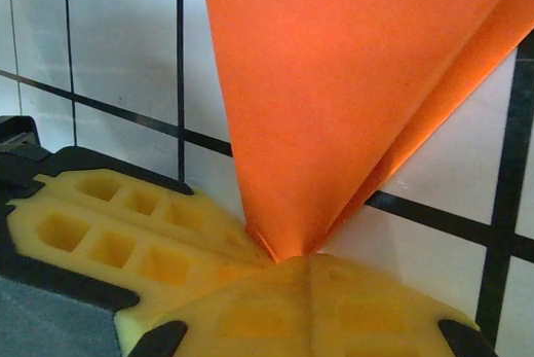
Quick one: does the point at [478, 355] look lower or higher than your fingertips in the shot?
lower

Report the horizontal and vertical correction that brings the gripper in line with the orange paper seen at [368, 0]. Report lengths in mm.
11 millimetres right and 60 millimetres up

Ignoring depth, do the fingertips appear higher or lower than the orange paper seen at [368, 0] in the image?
lower

